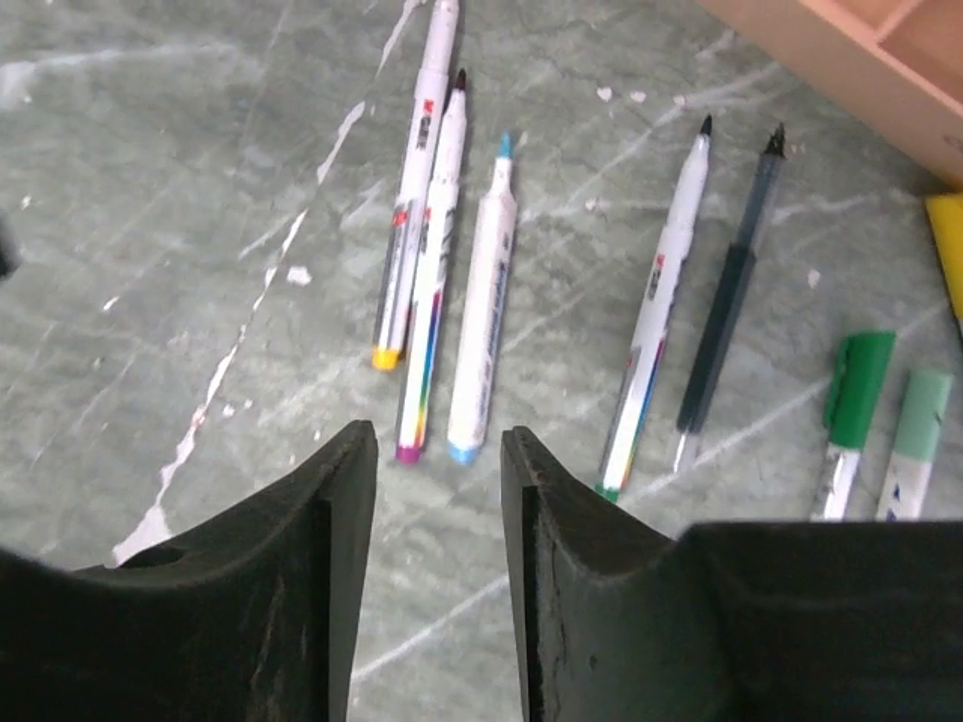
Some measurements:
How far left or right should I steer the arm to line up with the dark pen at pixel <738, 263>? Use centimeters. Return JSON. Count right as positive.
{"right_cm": 9.5}
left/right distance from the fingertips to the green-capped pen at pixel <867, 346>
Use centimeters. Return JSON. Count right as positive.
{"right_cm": 13.8}
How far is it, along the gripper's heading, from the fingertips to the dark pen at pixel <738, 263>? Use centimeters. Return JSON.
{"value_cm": 8.0}
